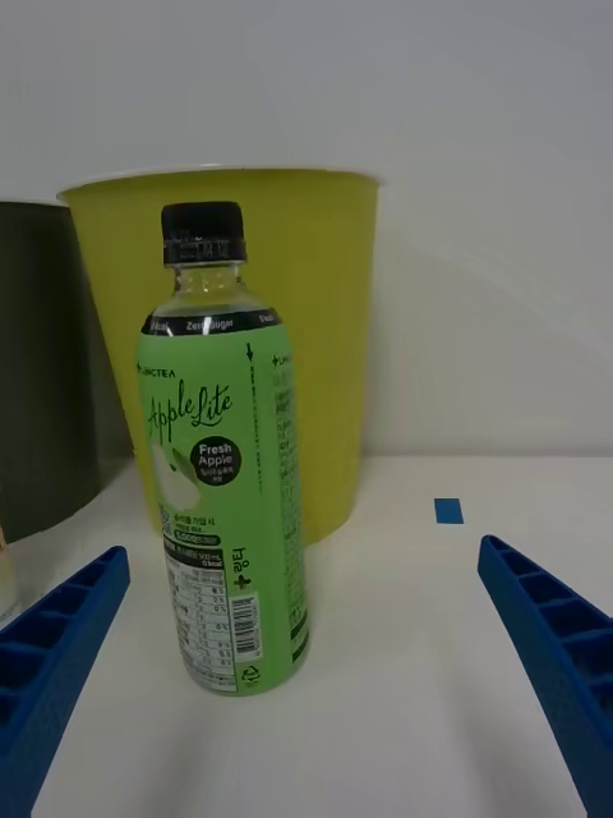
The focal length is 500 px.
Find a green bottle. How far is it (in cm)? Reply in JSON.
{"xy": [216, 381], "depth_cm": 17.6}
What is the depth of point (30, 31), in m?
0.392
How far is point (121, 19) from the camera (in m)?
0.383
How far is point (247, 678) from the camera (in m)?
0.218
